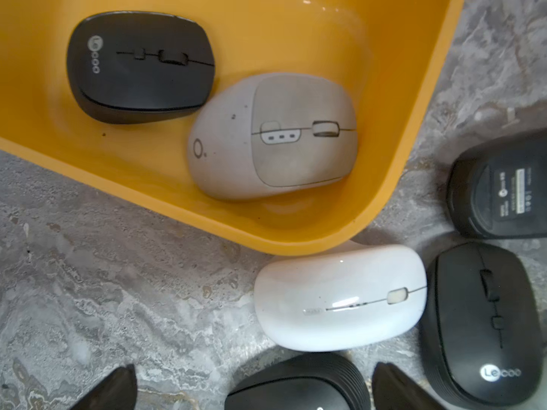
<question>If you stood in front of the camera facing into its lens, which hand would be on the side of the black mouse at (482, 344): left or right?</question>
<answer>Left</answer>
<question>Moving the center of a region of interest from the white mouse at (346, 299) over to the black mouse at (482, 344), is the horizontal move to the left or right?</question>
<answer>Right</answer>
